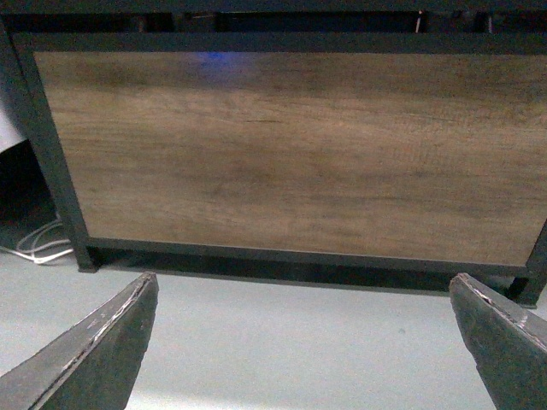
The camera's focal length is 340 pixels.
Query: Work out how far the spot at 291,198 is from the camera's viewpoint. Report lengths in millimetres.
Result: roughly 655 mm
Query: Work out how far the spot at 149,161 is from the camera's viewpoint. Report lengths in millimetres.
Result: roughly 641 mm
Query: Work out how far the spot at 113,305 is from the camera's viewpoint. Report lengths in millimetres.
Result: roughly 81 mm
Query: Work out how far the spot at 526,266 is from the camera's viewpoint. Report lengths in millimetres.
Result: roughly 683 mm
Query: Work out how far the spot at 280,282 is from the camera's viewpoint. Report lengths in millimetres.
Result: roughly 803 mm
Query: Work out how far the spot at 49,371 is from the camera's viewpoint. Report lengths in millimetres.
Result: roughly 63 mm
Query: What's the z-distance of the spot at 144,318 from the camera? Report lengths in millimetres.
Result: roughly 91 mm
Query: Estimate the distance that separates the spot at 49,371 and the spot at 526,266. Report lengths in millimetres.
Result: roughly 836 mm
